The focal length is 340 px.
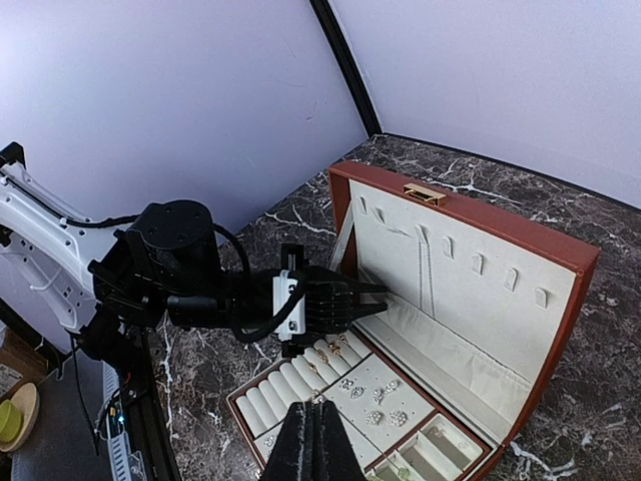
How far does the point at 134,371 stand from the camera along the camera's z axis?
529mm

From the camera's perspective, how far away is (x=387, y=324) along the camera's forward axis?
1.108 feet

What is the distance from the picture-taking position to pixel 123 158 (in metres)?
0.626

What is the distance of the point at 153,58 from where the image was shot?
578mm

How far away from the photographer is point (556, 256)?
14.0 cm

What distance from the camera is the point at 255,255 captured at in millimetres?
656

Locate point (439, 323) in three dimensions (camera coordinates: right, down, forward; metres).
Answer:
(0.108, 0.069, 0.269)

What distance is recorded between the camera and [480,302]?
0.215m

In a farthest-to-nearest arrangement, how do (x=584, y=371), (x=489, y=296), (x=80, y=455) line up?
(x=80, y=455) → (x=584, y=371) → (x=489, y=296)

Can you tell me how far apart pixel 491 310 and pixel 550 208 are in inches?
13.15

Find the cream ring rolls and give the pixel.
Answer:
[271,393]

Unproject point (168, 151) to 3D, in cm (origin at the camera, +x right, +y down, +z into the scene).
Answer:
(-30.2, -19.0, 67.0)

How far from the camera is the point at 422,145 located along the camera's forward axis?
700 millimetres

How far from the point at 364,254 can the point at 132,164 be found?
0.551m

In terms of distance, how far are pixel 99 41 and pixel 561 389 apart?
2.937 ft

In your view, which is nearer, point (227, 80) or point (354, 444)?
point (354, 444)

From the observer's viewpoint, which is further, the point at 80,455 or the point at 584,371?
the point at 80,455

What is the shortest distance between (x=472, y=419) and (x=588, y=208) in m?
0.369
